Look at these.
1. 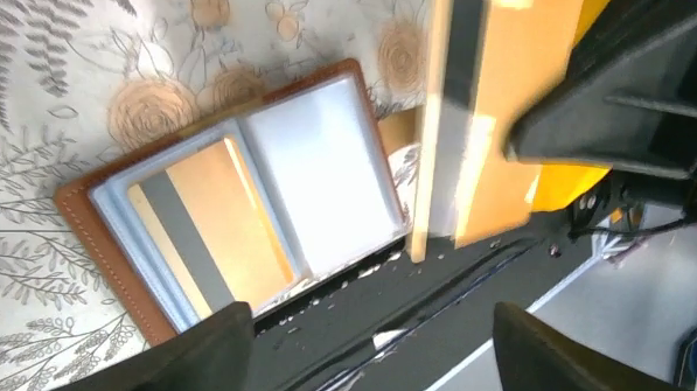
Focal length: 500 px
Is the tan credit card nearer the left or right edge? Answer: Left.
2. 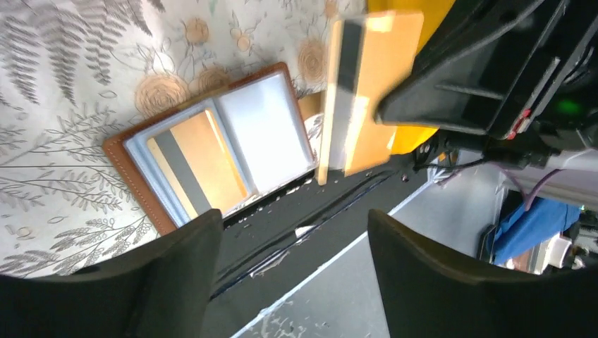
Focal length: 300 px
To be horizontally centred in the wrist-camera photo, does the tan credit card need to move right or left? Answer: Right.
